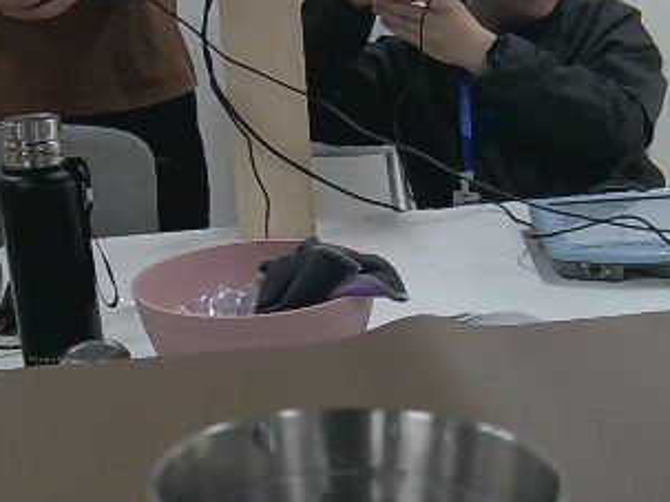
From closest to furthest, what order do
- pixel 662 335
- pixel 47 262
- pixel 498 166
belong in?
pixel 662 335
pixel 47 262
pixel 498 166

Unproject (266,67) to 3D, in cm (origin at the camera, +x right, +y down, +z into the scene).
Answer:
(-8.0, -21.2, 119.3)

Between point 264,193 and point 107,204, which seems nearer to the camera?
point 264,193

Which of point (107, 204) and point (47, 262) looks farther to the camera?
point (107, 204)

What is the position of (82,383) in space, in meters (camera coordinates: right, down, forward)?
(-0.150, 0.079, 0.604)

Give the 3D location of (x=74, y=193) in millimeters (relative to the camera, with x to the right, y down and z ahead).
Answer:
(-210, -46, 820)

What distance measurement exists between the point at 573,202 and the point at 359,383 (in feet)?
2.317

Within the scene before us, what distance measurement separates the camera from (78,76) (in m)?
1.537

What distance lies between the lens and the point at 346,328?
749 millimetres

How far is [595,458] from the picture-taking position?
49.4 cm

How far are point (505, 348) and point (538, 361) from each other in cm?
2.6

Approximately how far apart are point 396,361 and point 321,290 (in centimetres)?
15.9

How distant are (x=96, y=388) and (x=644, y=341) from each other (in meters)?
0.328

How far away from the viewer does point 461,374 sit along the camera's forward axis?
589 mm

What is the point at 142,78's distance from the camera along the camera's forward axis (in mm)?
1576

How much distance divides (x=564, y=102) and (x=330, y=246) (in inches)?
28.41

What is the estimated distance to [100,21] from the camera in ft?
5.022

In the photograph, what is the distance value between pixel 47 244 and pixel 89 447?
0.327m

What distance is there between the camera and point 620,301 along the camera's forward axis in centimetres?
99.1

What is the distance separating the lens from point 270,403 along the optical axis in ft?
1.864

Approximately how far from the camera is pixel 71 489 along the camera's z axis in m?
0.487

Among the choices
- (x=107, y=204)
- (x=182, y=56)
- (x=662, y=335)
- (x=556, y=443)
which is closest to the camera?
(x=556, y=443)
